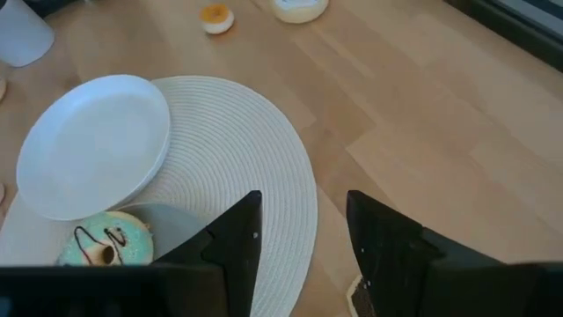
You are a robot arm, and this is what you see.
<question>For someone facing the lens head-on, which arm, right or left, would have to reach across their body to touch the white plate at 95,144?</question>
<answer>Left</answer>
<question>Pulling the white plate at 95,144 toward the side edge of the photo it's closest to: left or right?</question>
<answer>Left</answer>
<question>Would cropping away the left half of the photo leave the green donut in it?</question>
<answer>No</answer>
